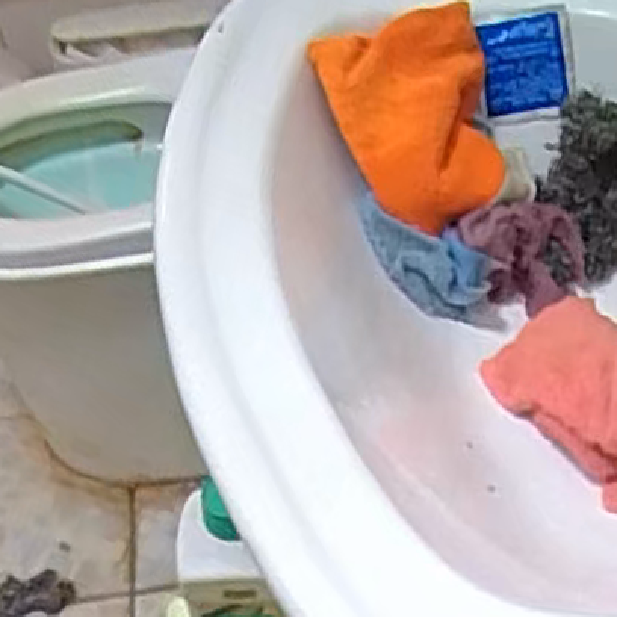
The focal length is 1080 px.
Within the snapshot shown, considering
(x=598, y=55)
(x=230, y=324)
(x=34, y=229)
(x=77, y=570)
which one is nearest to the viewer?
(x=230, y=324)

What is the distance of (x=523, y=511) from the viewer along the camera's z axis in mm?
510

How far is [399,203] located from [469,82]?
0.089 m

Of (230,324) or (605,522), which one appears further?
(605,522)

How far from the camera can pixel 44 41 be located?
62.33 inches

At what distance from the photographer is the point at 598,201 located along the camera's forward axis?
0.610 m

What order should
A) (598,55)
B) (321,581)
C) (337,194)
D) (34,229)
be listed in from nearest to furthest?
(321,581), (337,194), (598,55), (34,229)

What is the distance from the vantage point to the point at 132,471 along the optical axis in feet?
4.392

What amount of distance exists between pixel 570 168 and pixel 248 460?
31.9 centimetres

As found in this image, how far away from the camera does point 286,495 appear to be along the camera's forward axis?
14.58 inches

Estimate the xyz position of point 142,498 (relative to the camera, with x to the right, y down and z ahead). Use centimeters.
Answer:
(-20.1, 23.2, 135.1)

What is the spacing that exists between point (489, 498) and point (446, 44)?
26.0 centimetres

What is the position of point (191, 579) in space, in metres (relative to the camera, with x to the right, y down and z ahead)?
(-0.075, 0.175, 0.712)

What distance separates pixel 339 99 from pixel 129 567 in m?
0.867

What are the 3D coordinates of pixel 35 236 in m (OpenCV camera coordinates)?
(-0.271, -0.072, 1.101)

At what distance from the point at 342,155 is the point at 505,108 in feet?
0.450

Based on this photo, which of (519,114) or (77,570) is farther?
(77,570)

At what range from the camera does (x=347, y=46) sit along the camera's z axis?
22.99 inches

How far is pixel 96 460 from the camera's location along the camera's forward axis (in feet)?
4.448

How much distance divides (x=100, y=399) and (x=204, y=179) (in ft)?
2.687

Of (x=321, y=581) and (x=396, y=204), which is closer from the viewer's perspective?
(x=321, y=581)

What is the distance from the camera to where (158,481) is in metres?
1.341

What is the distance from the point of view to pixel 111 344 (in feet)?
4.038
